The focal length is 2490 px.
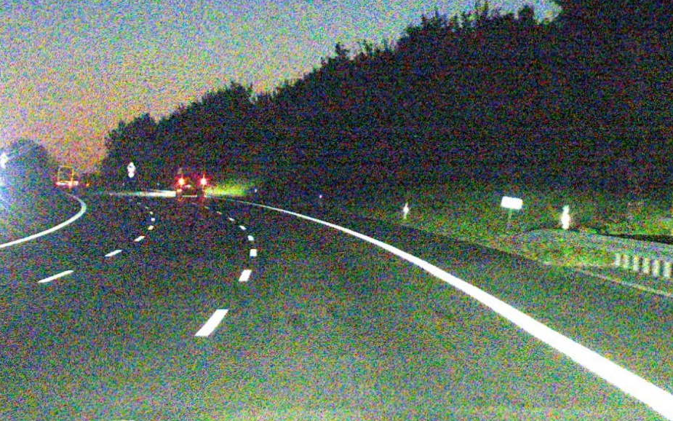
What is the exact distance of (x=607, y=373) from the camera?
21968 mm

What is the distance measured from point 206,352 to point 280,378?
11.9ft

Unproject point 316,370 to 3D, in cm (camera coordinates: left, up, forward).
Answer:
(18, -144, 2263)

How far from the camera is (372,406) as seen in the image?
18.7 metres

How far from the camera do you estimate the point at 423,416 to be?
17.6 meters

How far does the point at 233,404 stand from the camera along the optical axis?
745 inches

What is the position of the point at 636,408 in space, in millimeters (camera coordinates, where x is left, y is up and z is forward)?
(-2246, -1470, 18587)

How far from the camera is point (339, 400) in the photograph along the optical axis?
62.2ft

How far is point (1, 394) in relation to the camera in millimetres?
19624

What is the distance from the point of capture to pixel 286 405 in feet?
61.9

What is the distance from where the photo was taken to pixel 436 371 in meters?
22.3

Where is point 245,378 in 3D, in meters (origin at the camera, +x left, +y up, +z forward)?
(0.79, -1.45, 21.67)

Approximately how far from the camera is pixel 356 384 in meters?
20.7
